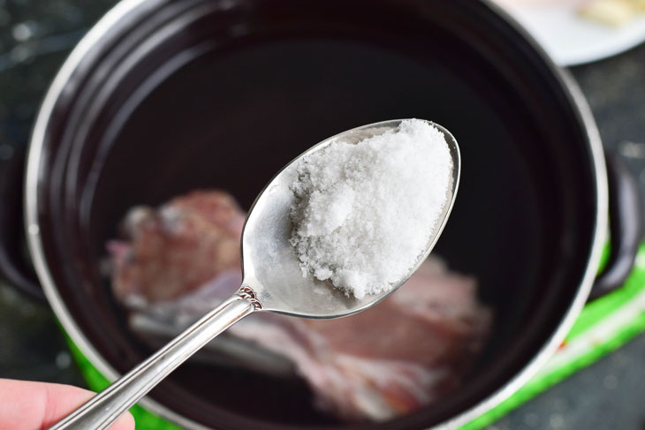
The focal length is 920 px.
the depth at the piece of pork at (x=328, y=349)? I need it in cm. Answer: 33.7 centimetres
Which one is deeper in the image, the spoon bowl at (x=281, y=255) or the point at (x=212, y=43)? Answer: the point at (x=212, y=43)
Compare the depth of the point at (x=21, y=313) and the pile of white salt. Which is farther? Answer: the point at (x=21, y=313)
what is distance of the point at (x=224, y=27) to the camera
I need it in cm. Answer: 36.7 centimetres
